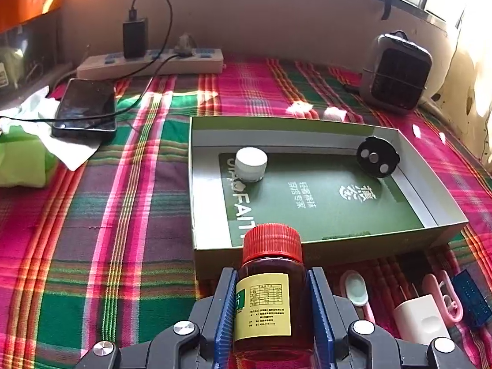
Operator: Judging by the image, how wide do you think the white round cap located at (249,163) is?
Robot: In reality, the white round cap located at (249,163) is 2.7 cm wide.
Operator: For this photo, is the phone or the white round cap located at (249,163) closer to the camera?
Robot: The nearer to the camera, of the phone and the white round cap located at (249,163), is the white round cap.
